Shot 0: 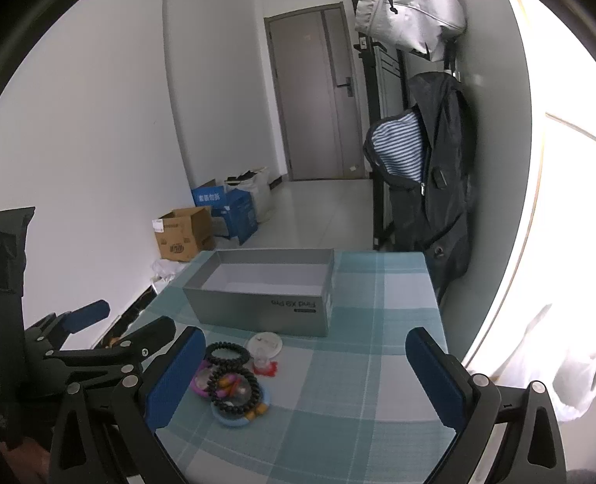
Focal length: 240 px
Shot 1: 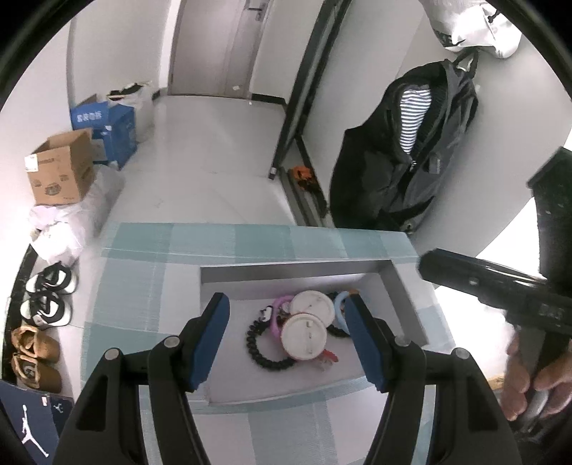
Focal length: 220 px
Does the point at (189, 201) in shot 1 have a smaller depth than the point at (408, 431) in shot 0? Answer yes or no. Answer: no
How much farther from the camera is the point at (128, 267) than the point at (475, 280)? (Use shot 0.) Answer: 22.3 inches
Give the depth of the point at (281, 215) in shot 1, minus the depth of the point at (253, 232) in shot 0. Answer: -25.0 inches
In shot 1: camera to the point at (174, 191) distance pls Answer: 33.1 inches
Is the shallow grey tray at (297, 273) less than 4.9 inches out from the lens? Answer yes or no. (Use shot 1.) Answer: no
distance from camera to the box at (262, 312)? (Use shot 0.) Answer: 10.1 inches
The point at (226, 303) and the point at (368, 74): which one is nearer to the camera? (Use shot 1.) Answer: the point at (226, 303)
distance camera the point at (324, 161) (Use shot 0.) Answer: 95.6 inches
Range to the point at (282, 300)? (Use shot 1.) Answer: 7.7 inches
